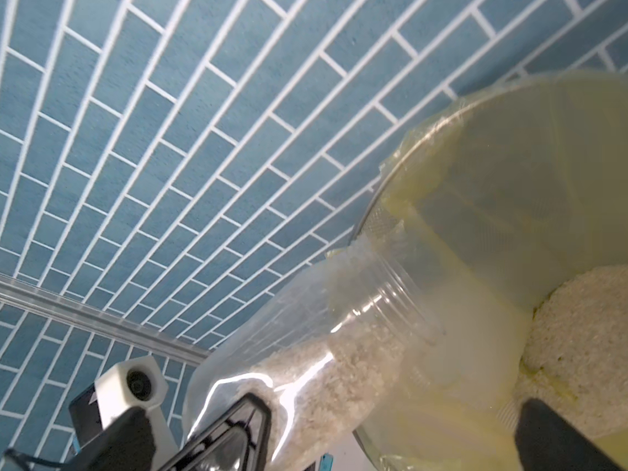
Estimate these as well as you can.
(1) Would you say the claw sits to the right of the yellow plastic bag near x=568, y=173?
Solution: no
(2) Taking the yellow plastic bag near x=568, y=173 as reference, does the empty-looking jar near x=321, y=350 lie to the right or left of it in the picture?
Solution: left
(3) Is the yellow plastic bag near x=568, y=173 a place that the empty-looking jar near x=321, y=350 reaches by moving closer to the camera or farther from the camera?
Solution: farther
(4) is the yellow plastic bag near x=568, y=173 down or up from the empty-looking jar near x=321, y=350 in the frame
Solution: up
